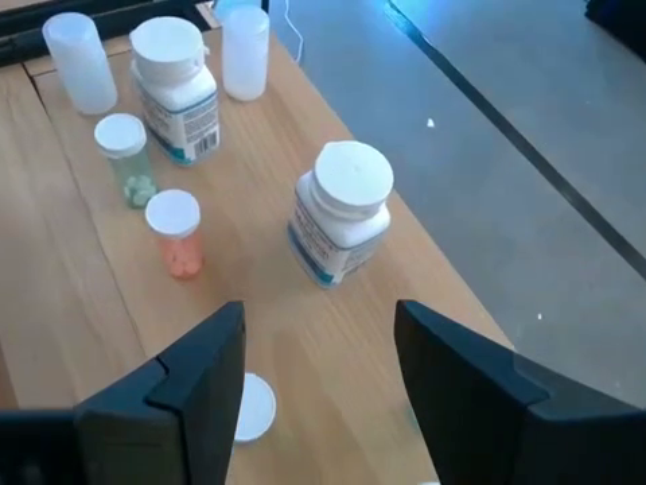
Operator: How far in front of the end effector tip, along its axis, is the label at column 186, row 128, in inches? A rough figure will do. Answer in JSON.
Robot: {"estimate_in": 7}
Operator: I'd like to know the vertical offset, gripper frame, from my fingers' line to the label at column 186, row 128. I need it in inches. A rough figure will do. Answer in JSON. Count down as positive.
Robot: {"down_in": -1}
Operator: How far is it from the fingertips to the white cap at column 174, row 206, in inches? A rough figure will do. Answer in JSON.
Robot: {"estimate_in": 5}
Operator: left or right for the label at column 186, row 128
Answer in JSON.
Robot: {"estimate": "left"}
